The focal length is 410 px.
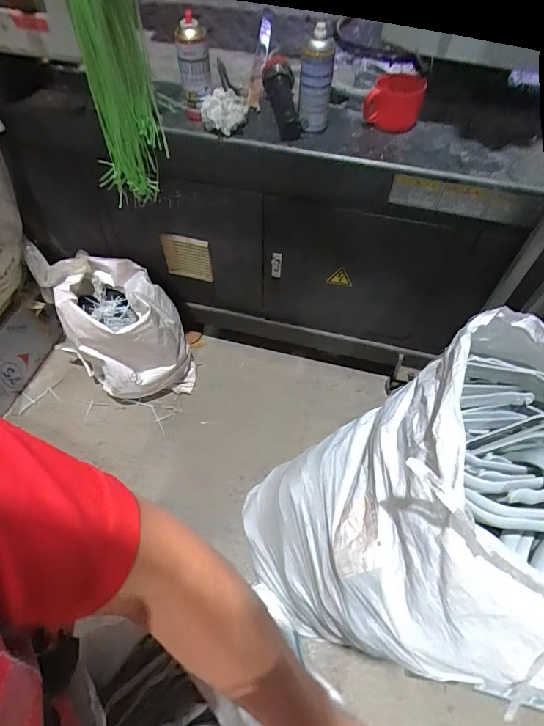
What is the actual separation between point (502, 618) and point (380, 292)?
90.2cm

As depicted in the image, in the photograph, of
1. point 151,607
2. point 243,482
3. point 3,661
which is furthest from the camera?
point 243,482

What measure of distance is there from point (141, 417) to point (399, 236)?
98.1 cm

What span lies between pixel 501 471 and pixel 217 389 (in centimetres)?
106.2

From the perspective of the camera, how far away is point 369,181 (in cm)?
84.4

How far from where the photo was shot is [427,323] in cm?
119.8

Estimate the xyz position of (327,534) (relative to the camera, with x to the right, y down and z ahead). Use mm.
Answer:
(91, 283, 675)

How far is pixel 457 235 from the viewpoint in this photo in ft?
3.100

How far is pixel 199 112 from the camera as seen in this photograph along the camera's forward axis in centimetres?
85.9

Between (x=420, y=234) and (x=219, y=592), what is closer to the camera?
(x=219, y=592)

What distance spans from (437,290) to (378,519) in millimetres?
756

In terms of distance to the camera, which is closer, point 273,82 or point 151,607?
point 151,607

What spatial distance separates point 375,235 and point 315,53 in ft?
1.323

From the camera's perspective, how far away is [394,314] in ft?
4.056

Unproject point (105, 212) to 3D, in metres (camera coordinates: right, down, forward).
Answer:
(-0.532, -0.481, 1.306)

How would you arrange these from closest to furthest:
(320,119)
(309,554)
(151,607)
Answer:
1. (151,607)
2. (309,554)
3. (320,119)

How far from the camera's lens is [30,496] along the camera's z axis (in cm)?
18.7

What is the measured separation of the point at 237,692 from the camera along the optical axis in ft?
0.943

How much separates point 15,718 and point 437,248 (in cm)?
105.8

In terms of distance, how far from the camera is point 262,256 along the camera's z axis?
49.16 inches

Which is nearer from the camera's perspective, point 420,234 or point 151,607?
point 151,607

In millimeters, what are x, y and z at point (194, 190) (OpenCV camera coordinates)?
(-194, -433, 1028)

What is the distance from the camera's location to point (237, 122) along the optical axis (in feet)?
2.765
